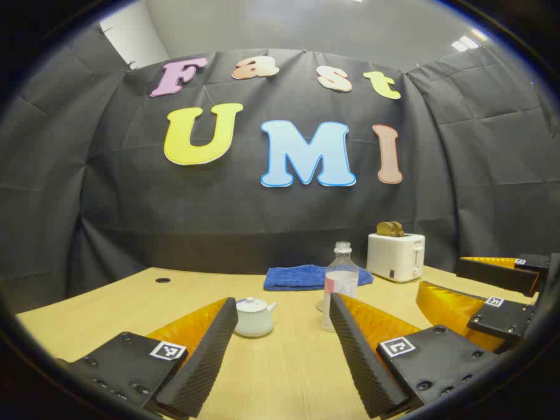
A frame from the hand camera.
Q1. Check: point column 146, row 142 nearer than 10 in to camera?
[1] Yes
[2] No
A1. 2

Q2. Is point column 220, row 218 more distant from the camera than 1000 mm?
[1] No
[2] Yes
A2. 1

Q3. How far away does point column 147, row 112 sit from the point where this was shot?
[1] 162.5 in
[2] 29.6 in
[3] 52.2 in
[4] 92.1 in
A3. 2

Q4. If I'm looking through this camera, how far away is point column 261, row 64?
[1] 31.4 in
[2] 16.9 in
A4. 1

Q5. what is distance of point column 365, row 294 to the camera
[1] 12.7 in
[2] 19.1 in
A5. 2

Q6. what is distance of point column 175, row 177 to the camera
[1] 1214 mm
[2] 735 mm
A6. 2

